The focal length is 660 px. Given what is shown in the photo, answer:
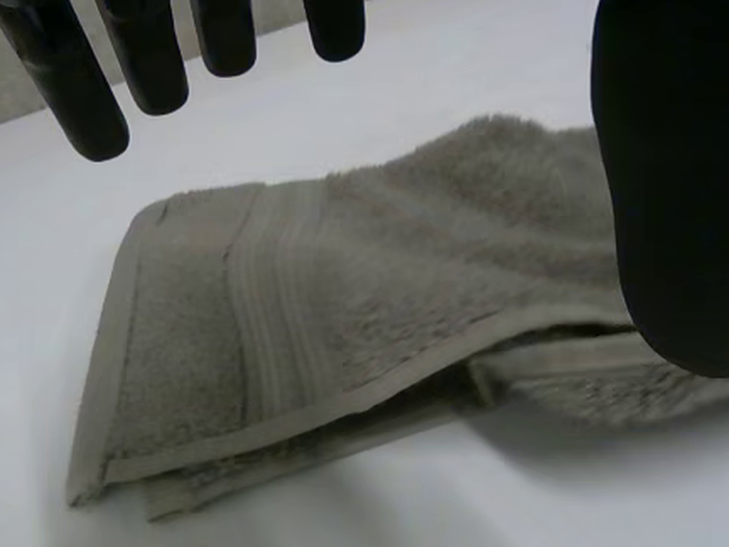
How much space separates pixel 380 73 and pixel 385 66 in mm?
18

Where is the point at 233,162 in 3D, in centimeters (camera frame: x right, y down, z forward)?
(-8.5, -7.2, 42.8)

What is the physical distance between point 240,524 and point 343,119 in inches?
12.46

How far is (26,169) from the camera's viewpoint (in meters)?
0.500

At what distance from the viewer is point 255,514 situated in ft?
0.678

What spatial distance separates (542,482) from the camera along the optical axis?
202 millimetres

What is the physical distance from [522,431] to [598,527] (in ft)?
0.126

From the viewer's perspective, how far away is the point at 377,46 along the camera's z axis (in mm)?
596

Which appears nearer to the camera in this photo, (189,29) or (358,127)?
(358,127)

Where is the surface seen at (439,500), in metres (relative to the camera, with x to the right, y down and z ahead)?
(0.023, 0.069, 0.202)

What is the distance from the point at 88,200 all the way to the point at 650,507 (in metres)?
0.367

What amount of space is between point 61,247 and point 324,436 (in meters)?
0.227

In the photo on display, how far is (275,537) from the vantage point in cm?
19.9

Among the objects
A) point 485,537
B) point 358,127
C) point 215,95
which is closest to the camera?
point 485,537

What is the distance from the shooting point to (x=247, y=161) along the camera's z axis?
1.400ft

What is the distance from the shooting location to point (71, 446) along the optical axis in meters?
0.238

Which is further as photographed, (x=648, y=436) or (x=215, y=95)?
(x=215, y=95)

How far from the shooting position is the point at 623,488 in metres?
0.198

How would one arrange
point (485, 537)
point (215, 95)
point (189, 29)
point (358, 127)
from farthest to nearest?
point (189, 29) > point (215, 95) > point (358, 127) > point (485, 537)

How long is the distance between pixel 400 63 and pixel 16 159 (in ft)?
1.065

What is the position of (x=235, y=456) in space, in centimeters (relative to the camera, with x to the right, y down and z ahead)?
(-4.4, 6.3, 22.4)

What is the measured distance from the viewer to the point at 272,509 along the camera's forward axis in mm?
207

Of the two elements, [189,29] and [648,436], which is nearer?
[648,436]
